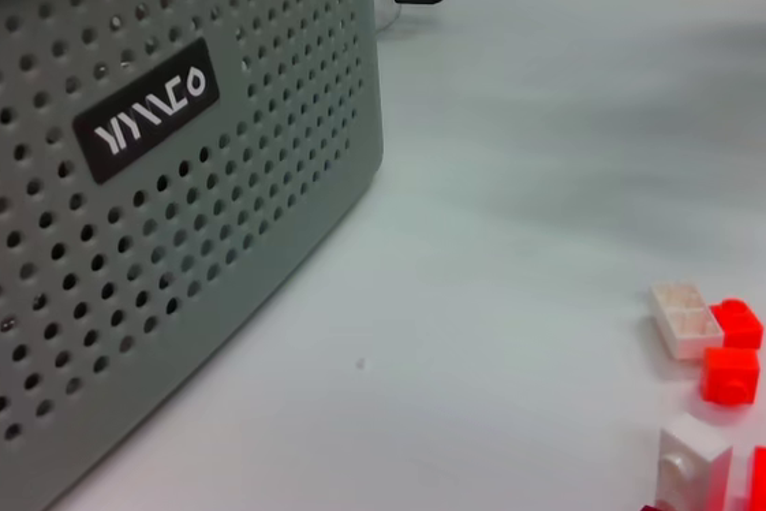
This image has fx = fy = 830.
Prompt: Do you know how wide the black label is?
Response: Approx. 2.0 cm

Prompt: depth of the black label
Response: Approx. 23.9 cm

